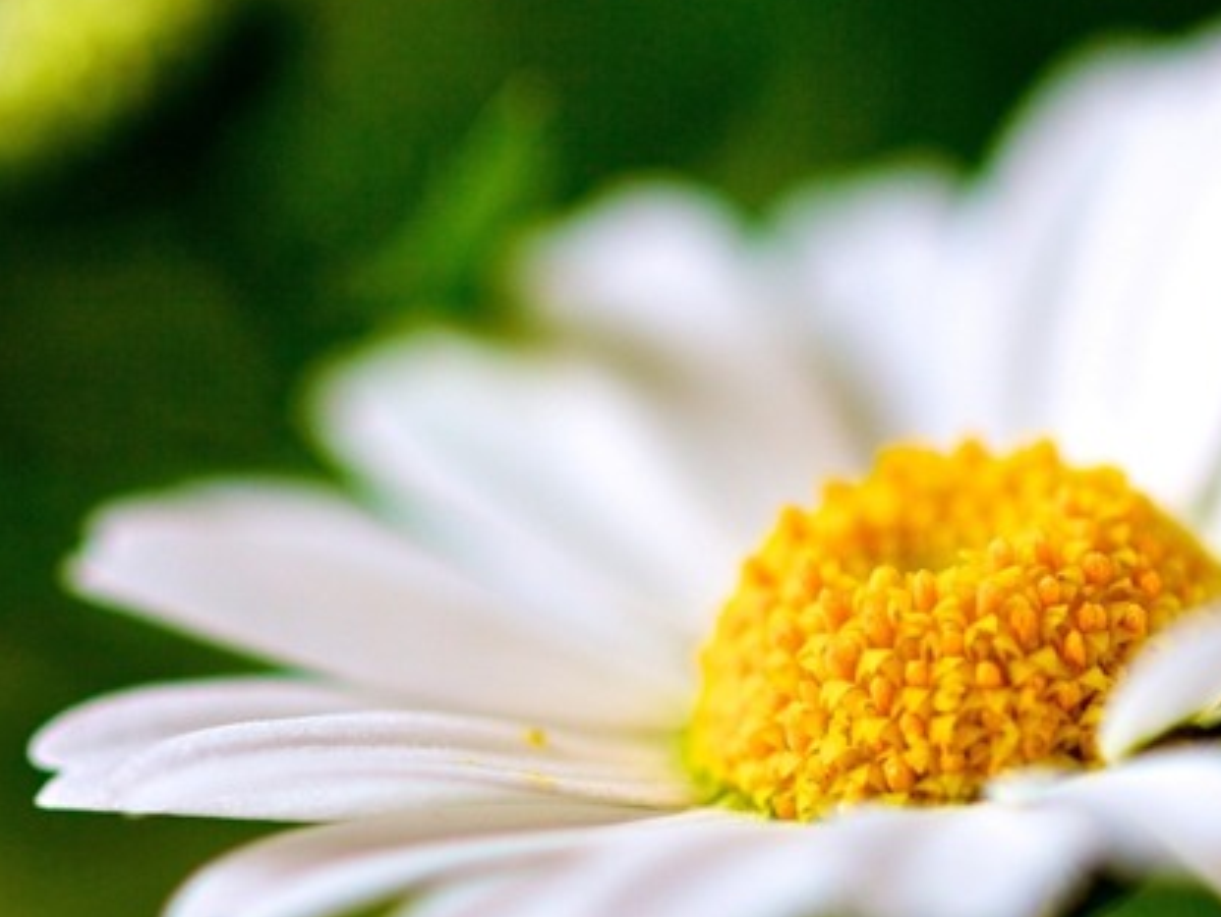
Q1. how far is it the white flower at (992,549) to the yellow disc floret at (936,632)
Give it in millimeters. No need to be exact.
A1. 3

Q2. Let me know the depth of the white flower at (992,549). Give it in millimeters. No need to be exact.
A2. 85

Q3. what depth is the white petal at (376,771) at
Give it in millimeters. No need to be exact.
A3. 74

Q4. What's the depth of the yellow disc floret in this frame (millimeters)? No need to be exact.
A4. 83

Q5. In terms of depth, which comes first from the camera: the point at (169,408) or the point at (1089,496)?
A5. point at (1089,496)

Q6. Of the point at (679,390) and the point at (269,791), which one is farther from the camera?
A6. point at (679,390)

